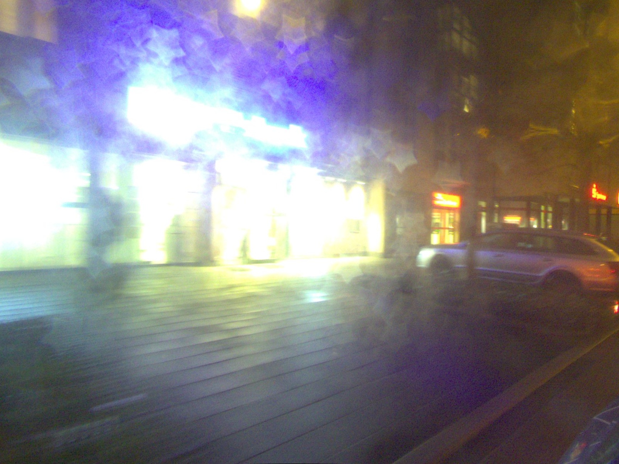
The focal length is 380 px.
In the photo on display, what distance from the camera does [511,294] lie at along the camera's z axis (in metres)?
6.75

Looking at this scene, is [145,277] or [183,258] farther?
[183,258]

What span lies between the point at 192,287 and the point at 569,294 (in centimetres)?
685

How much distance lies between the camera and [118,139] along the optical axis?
887 centimetres

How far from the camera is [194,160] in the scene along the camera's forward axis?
10712 millimetres

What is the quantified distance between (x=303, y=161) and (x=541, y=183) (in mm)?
16558

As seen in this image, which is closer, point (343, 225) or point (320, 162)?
point (320, 162)

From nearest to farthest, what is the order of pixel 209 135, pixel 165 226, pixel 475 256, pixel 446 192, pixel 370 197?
1. pixel 209 135
2. pixel 475 256
3. pixel 165 226
4. pixel 370 197
5. pixel 446 192

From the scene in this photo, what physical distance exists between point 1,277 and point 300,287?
19.6 feet

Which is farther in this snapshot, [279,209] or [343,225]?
[343,225]

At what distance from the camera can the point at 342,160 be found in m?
14.6

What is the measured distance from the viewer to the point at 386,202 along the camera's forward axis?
599 inches

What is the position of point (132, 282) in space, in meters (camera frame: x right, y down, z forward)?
(-3.52, 0.97, 7.51)

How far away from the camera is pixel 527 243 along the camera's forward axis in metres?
8.86

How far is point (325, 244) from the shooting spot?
14.3m

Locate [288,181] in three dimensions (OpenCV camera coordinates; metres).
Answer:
(-0.65, -1.49, 11.80)

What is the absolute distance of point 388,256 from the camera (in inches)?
602

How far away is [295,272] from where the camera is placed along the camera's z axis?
9753 millimetres

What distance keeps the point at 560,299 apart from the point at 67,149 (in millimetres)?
10536

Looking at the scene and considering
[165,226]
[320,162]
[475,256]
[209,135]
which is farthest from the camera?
[320,162]

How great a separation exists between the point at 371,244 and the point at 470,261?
774 centimetres

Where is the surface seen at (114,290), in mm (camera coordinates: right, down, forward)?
(-3527, 1023, 6845)

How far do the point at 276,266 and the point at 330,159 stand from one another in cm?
524
